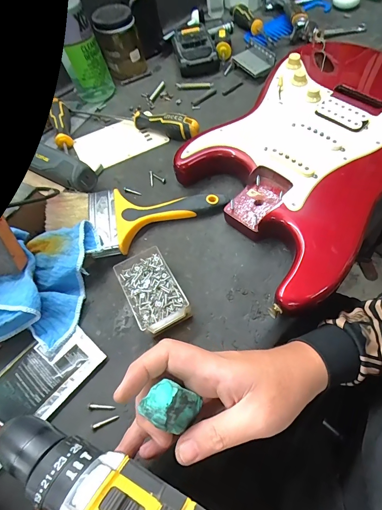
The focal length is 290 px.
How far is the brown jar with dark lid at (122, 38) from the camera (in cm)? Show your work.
Opposite edges: (107, 4), (130, 81)
Real size ≈ 14.7 cm
Size in pixels = √((130 - 107)² + (81 - 4)²) = 80 px
Distance from the camera = focal length · real size / size in pixels = 290 · 14.7 / 80 = 53.3 cm
